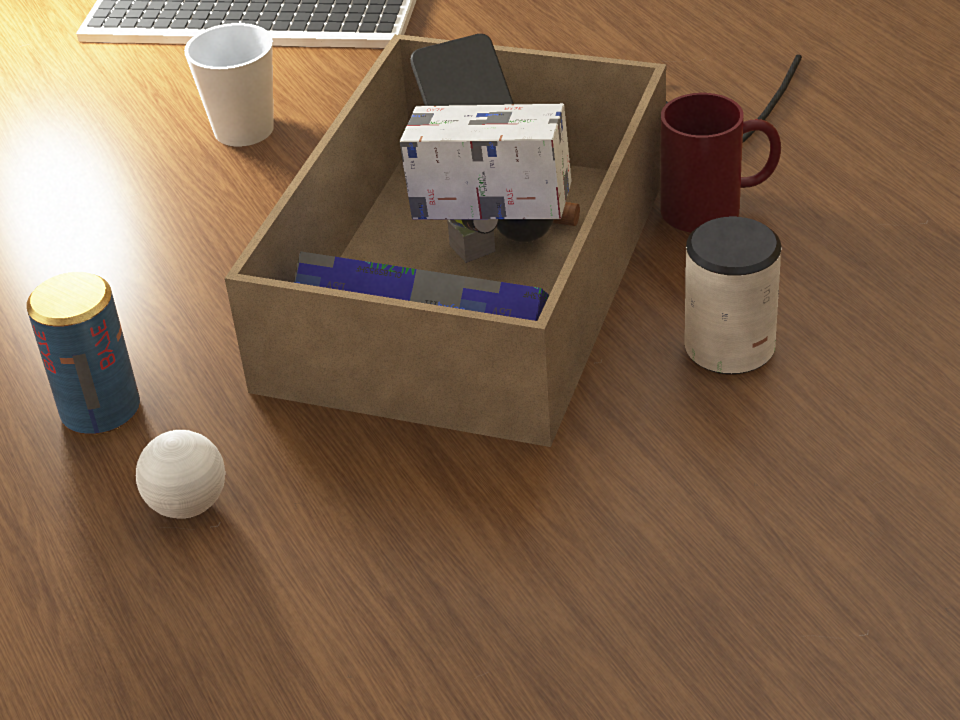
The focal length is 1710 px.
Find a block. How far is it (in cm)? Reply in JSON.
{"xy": [470, 242], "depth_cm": 150.3}
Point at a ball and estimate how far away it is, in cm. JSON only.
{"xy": [180, 474], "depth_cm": 125.7}
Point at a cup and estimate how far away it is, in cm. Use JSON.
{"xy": [236, 87], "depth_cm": 163.4}
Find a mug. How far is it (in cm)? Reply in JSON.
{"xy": [708, 160], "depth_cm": 148.0}
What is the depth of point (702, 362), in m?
1.384
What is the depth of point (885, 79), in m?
1.703
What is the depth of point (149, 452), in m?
1.270
